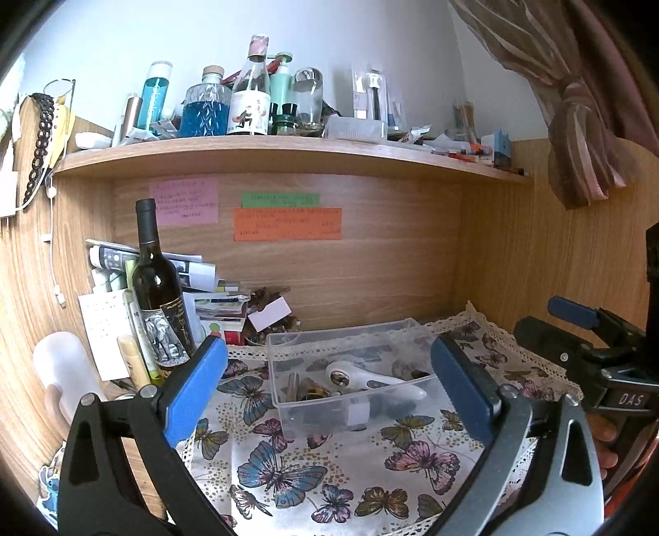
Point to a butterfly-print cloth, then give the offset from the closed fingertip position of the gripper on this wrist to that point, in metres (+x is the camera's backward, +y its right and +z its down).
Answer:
(330,462), offset (-0.092, 0.000, 0.186)

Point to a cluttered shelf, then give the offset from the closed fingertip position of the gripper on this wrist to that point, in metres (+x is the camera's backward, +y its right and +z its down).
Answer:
(288, 153), offset (-0.128, -0.045, -0.160)

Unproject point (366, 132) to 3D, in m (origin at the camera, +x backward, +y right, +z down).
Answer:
(-0.237, 0.038, -0.139)

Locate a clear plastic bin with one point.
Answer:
[350, 371]

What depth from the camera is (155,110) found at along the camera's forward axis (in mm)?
259

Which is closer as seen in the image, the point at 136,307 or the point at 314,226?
the point at 136,307

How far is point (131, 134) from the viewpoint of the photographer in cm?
19.1

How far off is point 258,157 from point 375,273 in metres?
0.352

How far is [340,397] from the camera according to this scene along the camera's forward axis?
248mm

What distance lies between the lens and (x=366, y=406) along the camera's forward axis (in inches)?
10.30

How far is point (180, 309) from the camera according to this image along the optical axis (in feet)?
0.925

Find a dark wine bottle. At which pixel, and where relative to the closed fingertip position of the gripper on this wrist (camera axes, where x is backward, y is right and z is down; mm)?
(159, 289), offset (-125, -206, -7)

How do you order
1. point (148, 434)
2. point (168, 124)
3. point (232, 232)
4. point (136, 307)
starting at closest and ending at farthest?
point (148, 434) → point (168, 124) → point (136, 307) → point (232, 232)

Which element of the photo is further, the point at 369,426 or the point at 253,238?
the point at 253,238

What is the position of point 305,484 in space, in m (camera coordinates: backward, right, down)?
(-0.192, -0.025, 0.229)

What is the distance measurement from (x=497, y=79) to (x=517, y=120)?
0.133m

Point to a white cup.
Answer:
(66, 371)

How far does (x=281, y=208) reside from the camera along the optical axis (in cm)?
45.4

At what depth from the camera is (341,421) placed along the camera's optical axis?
261mm

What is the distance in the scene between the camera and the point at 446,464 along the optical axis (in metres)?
0.203

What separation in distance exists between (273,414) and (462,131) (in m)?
0.612

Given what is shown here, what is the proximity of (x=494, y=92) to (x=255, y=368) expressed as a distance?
796mm
